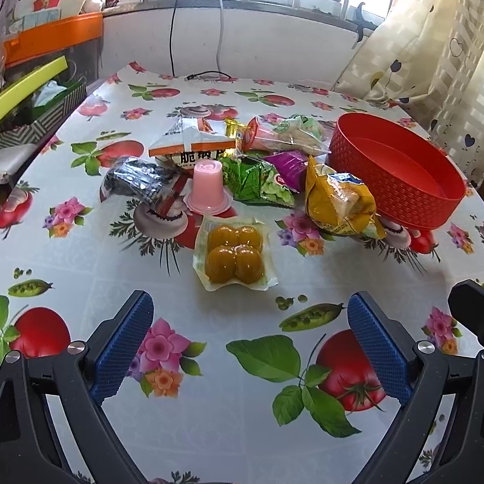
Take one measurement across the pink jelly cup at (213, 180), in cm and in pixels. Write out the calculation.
True span ~ 5.1 cm
Edges: (203, 213), (220, 162)
Apparent span = sqrt((220 - 203)**2 + (213 - 162)**2) = 54 px
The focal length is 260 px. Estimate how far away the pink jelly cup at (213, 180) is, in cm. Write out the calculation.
Distance = focal length * true span / apparent span = 260 * 5.1 / 54 = 24.6 cm
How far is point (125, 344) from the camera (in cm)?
8.1
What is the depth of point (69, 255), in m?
0.189
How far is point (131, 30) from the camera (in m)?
0.509
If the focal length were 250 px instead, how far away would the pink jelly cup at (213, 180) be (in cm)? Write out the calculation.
Distance = focal length * true span / apparent span = 250 * 5.1 / 54 = 23.6 cm
